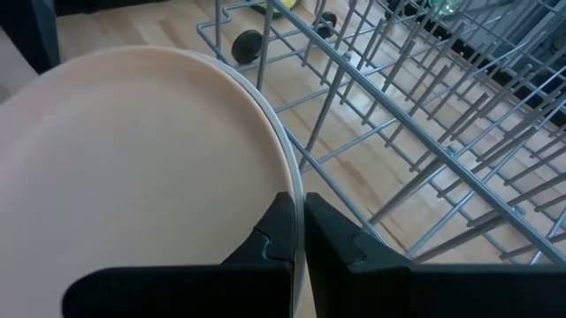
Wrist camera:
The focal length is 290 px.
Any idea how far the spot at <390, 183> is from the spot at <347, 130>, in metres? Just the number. 0.077
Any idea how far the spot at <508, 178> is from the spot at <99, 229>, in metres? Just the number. 0.398
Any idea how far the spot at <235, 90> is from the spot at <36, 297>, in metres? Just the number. 0.138
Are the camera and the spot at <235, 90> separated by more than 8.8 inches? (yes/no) No.
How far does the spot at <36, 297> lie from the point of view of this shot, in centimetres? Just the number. 13.8
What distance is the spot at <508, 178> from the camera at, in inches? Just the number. 12.9
